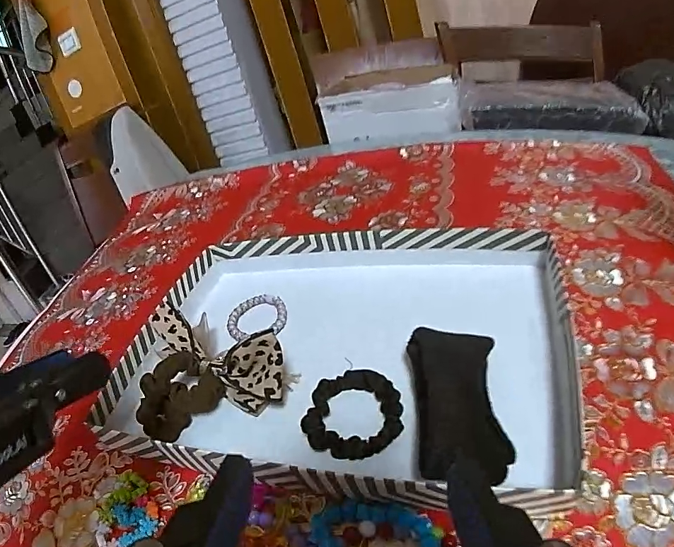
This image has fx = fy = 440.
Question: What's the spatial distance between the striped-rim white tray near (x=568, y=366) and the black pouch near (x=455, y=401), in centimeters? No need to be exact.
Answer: Roughly 8 cm.

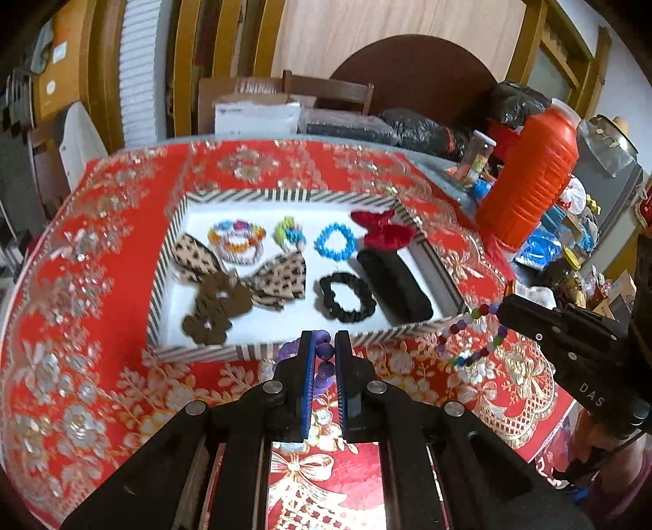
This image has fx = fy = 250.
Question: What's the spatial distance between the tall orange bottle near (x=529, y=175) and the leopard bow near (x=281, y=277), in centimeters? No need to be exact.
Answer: Roughly 44 cm.

